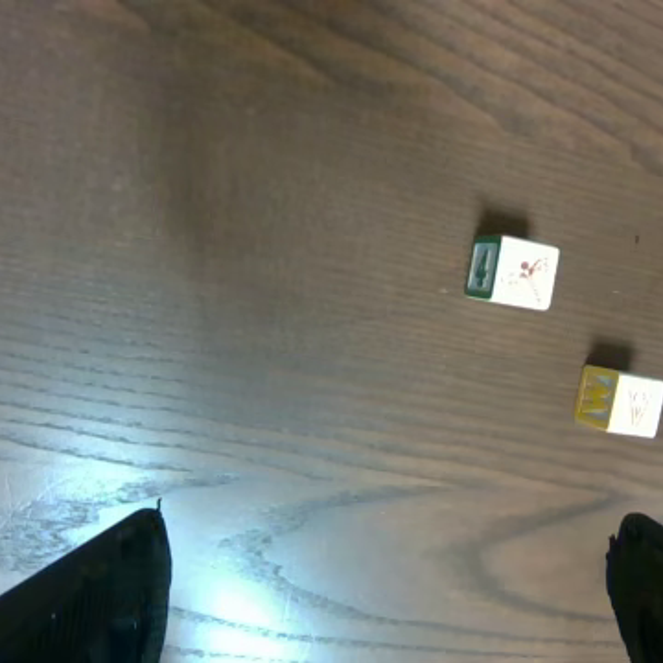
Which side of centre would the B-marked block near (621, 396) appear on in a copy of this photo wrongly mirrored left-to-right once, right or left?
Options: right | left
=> left
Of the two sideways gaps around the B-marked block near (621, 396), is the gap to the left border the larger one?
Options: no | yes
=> yes
